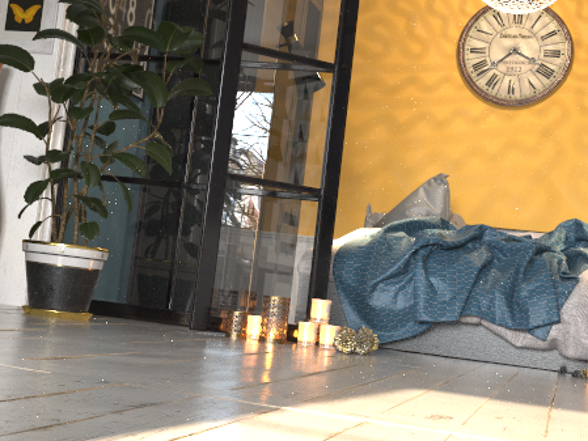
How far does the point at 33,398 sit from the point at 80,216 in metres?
3.12

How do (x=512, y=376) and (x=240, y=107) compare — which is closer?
(x=512, y=376)

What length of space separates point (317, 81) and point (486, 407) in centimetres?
251

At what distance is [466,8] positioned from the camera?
774 cm

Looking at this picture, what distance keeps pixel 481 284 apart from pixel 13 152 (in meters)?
2.24

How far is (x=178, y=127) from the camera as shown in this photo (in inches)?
209

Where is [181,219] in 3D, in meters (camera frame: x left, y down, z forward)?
(0.51, -0.01, 5.26)

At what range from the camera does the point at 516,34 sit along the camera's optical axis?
761 cm

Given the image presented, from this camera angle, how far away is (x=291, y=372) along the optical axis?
3134 mm

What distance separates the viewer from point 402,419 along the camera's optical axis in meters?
2.25

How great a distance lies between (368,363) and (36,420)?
263 cm

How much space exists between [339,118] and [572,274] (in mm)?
1326

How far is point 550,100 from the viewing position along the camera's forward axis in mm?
7573

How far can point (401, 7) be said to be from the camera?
784 centimetres

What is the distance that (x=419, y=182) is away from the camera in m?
7.72

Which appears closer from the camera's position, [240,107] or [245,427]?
[245,427]

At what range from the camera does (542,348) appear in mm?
5267

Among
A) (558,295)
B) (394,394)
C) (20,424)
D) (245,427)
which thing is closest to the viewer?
(20,424)

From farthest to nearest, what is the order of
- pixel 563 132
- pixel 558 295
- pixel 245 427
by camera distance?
pixel 563 132 > pixel 558 295 > pixel 245 427

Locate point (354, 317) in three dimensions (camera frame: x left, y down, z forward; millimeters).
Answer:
(-279, 454, 5509)

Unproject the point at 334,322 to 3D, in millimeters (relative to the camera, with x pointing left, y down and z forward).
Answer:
(-190, 485, 5578)

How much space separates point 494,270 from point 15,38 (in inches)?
98.3

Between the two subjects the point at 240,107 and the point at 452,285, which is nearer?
the point at 240,107
